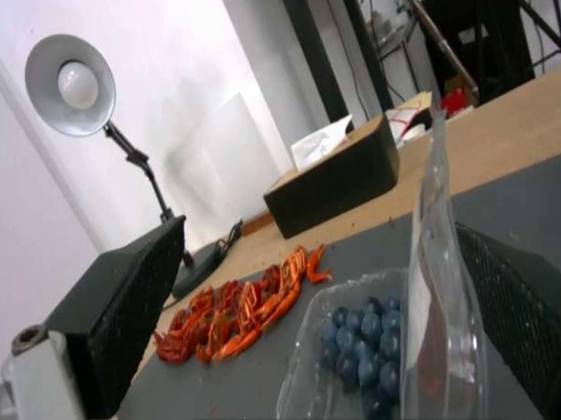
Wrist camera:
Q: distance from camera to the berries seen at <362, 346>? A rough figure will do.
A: 23 cm or so.
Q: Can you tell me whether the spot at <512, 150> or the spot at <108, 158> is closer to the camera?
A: The closer one is the spot at <512, 150>.
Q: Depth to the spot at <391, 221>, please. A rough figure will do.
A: About 40 cm.
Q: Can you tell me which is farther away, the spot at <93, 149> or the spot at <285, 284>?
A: That would be the spot at <93, 149>.
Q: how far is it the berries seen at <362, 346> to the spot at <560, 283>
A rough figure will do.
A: Roughly 16 cm in a straight line.
